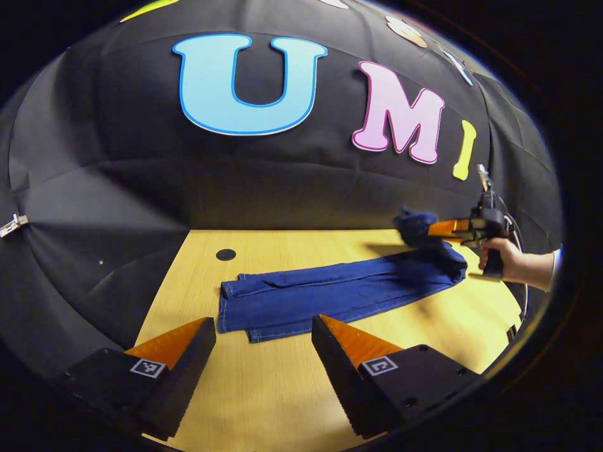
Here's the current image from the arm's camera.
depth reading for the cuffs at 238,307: 13.7 in.
